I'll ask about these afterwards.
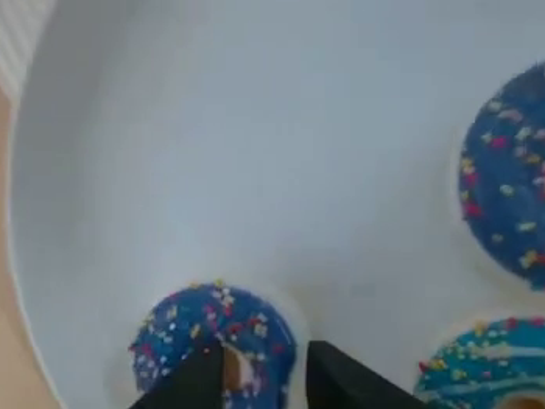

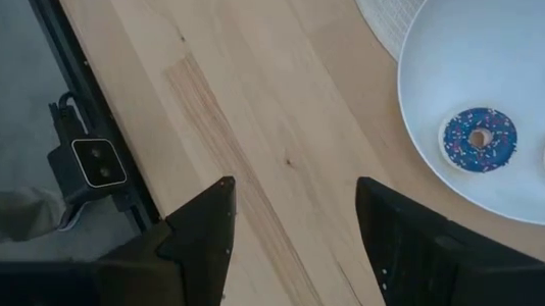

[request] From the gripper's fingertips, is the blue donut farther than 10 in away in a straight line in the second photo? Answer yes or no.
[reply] No.
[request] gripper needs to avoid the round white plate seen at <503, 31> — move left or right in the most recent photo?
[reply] Left.
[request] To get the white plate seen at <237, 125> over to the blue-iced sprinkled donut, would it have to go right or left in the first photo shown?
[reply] Right.
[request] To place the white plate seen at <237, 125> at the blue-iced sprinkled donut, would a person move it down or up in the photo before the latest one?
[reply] Down.
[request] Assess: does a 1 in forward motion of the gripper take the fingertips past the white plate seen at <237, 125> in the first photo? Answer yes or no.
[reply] No.
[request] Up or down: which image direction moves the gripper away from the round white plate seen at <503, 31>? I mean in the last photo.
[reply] Down.
